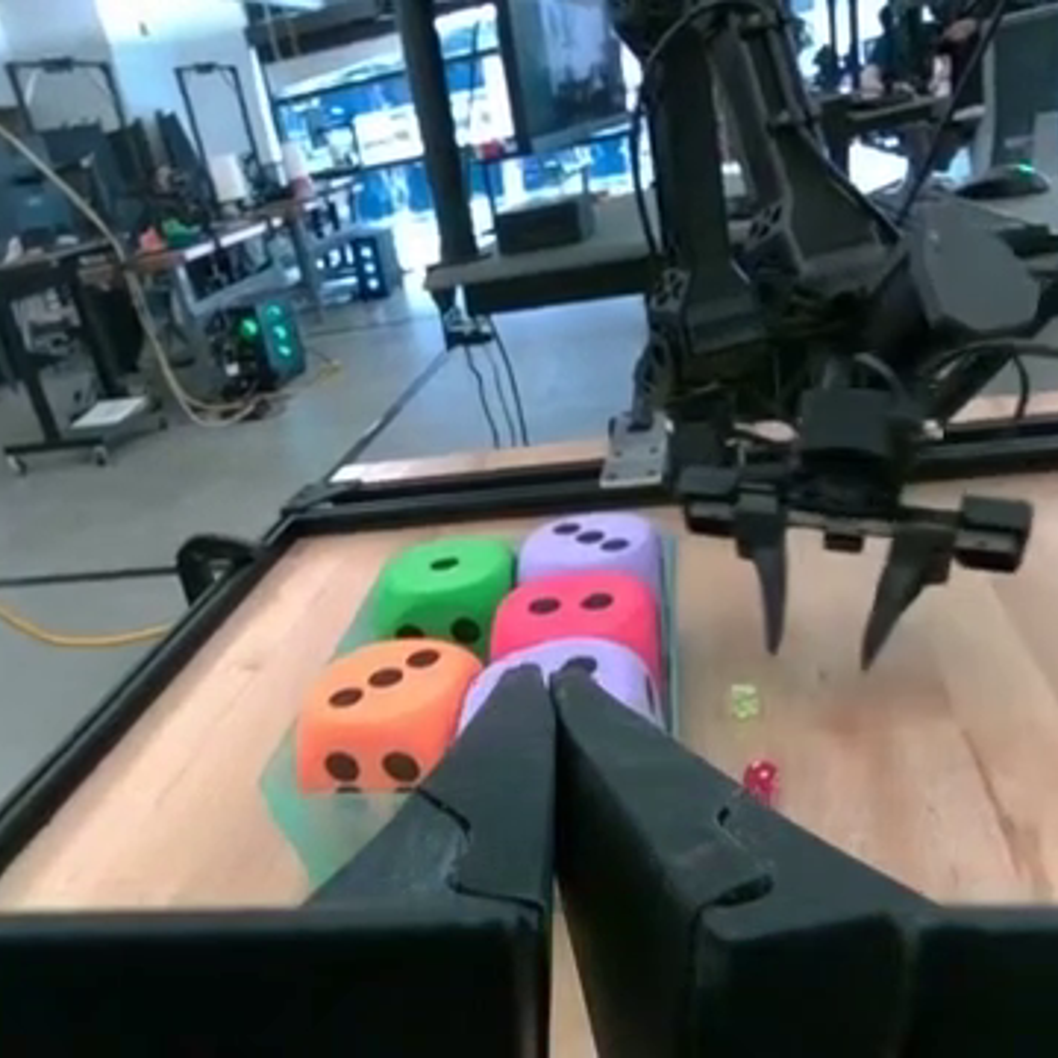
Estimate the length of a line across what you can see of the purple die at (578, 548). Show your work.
Real size ≈ 8.0 cm
Edge pixels: (526, 543), (663, 558)
Apparent size = √((663 - 526)² + (558 - 543)²) = 138 px
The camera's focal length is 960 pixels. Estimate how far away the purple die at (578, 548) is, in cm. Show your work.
Distance = focal length · real size / apparent size = 960 · 8.0 / 138 = 55.7 cm
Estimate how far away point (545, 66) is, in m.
1.11
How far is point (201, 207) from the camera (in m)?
5.09
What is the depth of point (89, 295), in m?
4.78
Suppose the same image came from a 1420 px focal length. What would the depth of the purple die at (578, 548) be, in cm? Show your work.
Distance = focal length · real size / apparent size = 1420 · 8.0 / 138 = 82.3 cm
